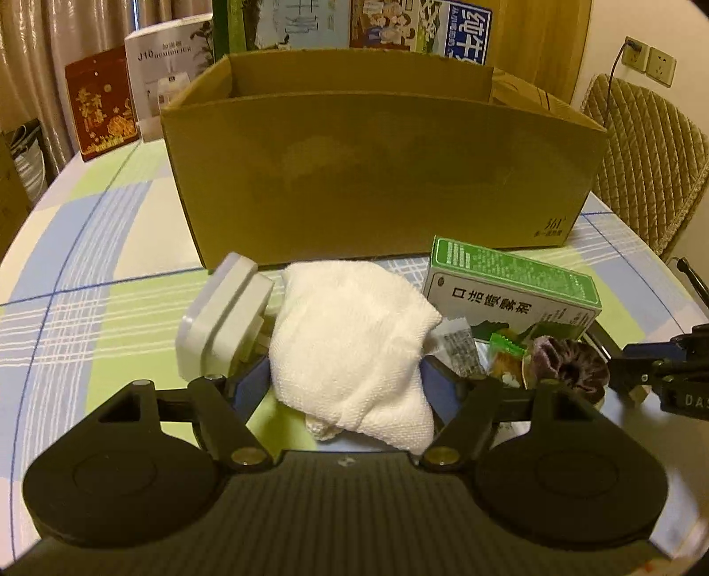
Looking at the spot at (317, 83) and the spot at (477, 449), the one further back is the spot at (317, 83).
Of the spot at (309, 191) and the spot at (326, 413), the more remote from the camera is the spot at (309, 191).
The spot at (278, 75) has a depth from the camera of 31.5 cm.
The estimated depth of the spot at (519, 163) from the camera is 20.5 cm.
